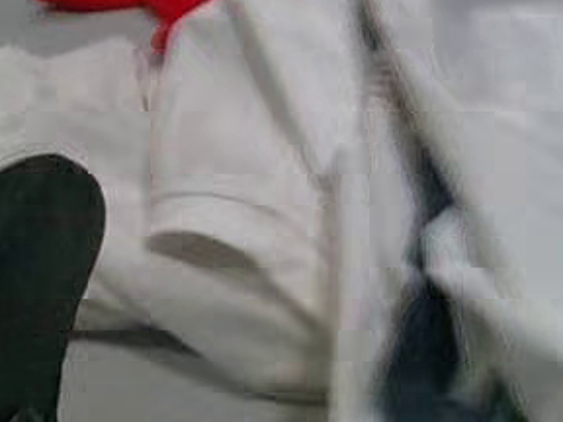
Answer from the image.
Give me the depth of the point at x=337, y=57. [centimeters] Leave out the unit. 29.6
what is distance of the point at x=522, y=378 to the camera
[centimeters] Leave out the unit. 18.1
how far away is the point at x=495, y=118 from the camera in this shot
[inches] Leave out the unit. 9.4
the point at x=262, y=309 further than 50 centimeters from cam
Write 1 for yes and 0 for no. 0
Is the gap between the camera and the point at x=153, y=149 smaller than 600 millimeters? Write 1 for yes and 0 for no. 1
